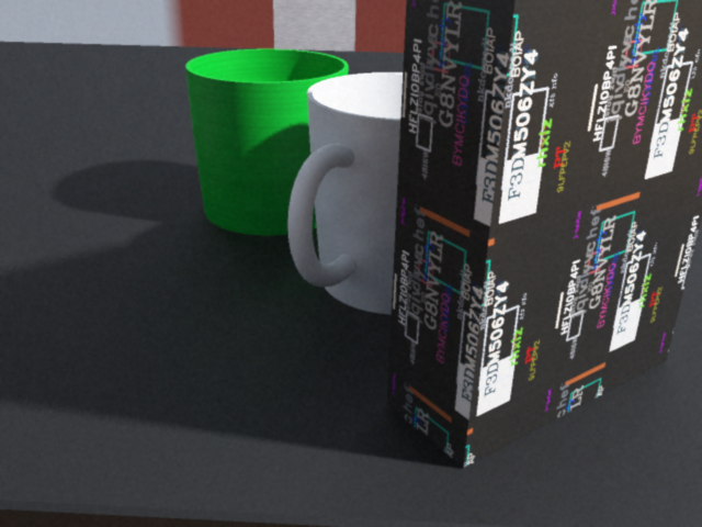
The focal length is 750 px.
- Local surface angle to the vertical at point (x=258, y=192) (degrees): 4
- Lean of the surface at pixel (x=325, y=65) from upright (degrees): 1
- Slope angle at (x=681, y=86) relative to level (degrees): 90
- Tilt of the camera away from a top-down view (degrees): 64
